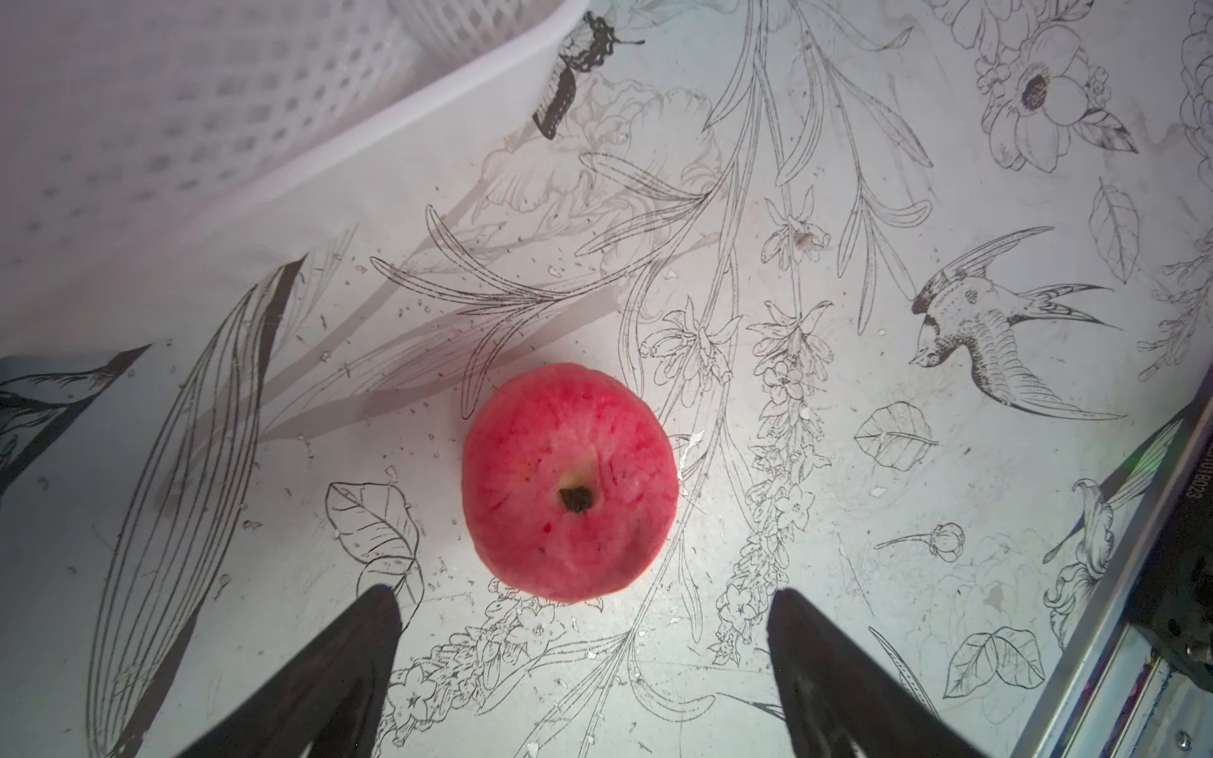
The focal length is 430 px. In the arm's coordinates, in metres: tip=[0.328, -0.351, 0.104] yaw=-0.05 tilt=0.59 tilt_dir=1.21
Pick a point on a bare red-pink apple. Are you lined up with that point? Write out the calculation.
Bare red-pink apple: at (570, 472)
Where the gripper would land: (570, 574)
Gap right in the image ≈ 0.001 m
Gap up in the image ≈ 0.026 m
Image right, in the arm's axes = (cos(yaw), sin(yaw)) = (cos(-0.05), sin(-0.05)) = (0.999, -0.050)
Image up, in the arm's axes = (-sin(yaw), cos(yaw)) = (0.050, 0.999)
Move = gap right · image right + gap up · image up = 0.001 · (0.999, -0.050) + 0.026 · (0.050, 0.999) = (0.002, 0.026) m
Goal = tip + move = (0.328, -0.351) + (0.002, 0.026) = (0.330, -0.325) m
Distance to move = √(0.002² + 0.026²) = 0.026 m
Lined up (within 0.02 m)? 0.026 ≥ 0.02, so no
